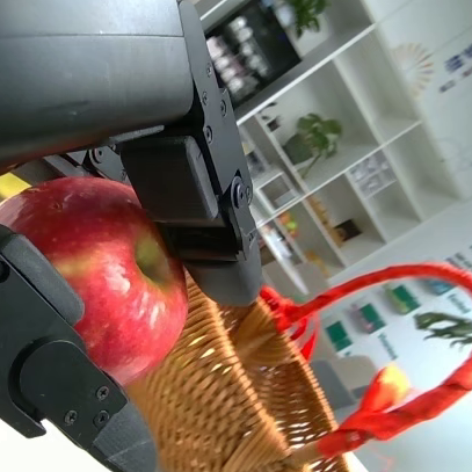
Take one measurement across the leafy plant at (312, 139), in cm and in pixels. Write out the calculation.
Actual size ≈ 48.0 cm
Opposite edges: (290, 157), (336, 120)
Apparent size = √((336 − 290)² + (157 − 120)²) = 59 px
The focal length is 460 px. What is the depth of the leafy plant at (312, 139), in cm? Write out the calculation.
Depth = focal length × actual size ÷ apparent size = 460 × 48.0 ÷ 59 = 374.2 cm
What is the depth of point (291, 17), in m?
3.335
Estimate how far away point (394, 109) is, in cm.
369.8
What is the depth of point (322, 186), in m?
3.718
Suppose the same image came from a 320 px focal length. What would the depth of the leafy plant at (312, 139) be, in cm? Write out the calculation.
Depth = focal length × actual size ÷ apparent size = 320 × 48.0 ÷ 59 = 260.3 cm
